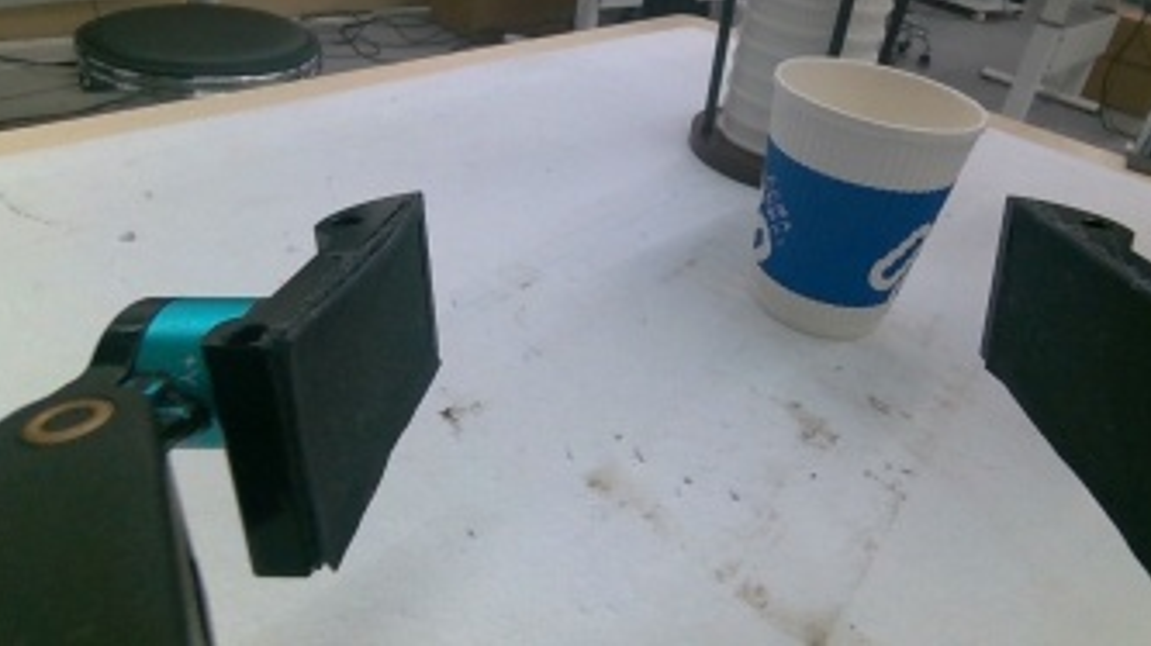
(1) After the wrist spins the camera 360 degrees about its viewing axis, where does the cup appear, left or right?
Solution: right
(2) Of left or right, which half of the picture lacks the cup?
Solution: left
